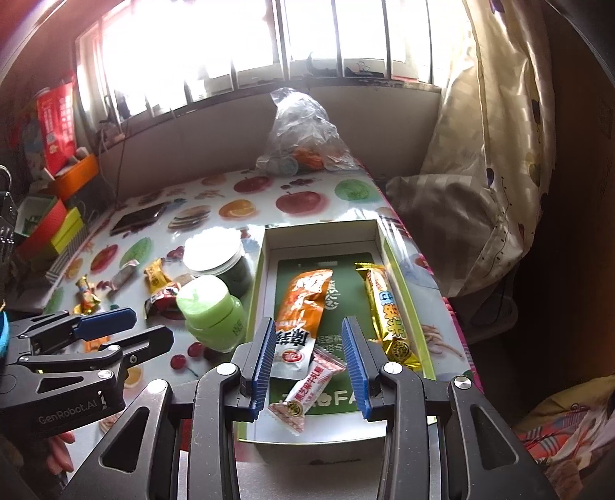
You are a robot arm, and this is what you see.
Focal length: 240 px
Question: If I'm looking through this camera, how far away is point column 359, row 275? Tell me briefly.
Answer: The camera depth at point column 359, row 275 is 270 mm.

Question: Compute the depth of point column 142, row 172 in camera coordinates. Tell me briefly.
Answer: Point column 142, row 172 sits 572 mm from the camera.

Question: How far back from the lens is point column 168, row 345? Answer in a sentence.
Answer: From the lens, point column 168, row 345 is about 130 mm away.

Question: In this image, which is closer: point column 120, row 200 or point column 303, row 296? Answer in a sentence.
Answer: From the camera's viewpoint, the closer of point column 120, row 200 and point column 303, row 296 is point column 303, row 296.

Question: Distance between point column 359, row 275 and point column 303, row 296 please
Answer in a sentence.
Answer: The 3D distance between point column 359, row 275 and point column 303, row 296 comes to 76 mm.

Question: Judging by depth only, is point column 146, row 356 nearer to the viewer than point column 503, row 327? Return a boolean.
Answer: true

